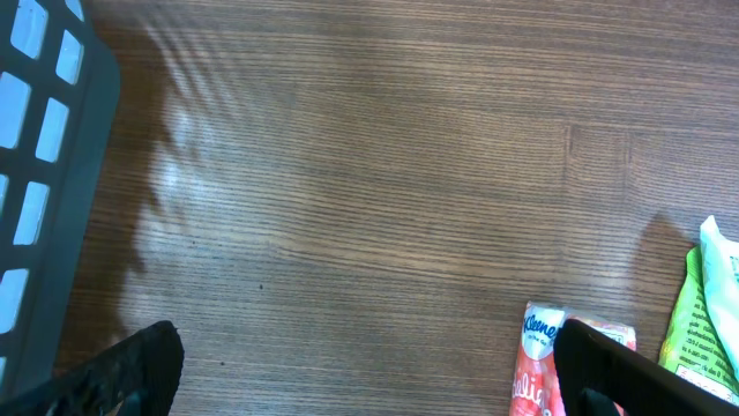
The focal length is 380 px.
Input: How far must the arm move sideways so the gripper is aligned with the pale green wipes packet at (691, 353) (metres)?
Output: Probably 0.167 metres right.
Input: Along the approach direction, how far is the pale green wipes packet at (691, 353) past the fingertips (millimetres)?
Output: I'd say 70 millimetres.
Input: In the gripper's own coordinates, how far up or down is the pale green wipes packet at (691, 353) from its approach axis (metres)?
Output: Move the gripper 0.080 metres down.
